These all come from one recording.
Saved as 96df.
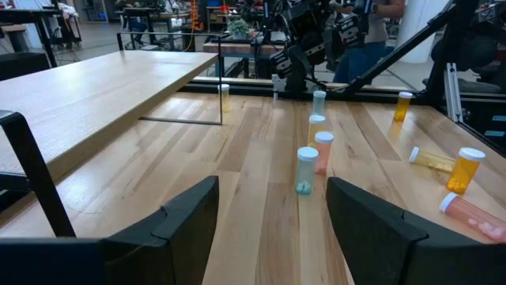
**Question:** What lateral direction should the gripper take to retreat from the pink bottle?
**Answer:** left

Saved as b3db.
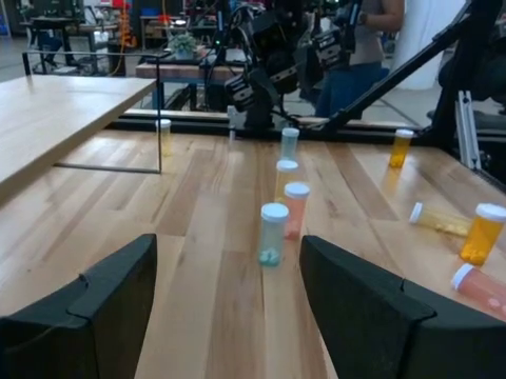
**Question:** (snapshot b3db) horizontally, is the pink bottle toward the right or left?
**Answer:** right

